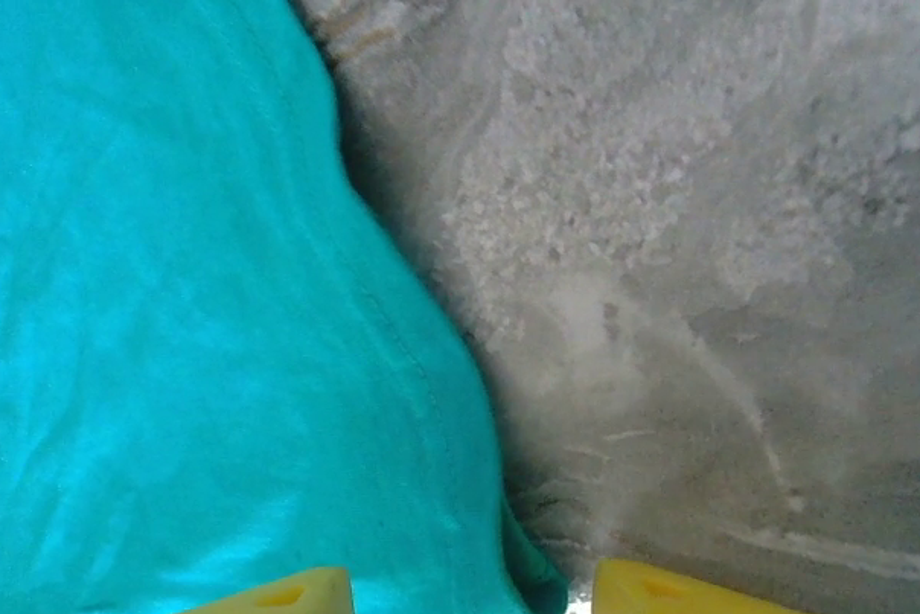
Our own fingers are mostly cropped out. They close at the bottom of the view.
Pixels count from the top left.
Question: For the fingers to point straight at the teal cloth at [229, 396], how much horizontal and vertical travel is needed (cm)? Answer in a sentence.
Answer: Move 5.8 centimeters to the left and 0.4 centimeters up to align with the teal cloth.

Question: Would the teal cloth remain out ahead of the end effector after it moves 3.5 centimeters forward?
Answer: Yep

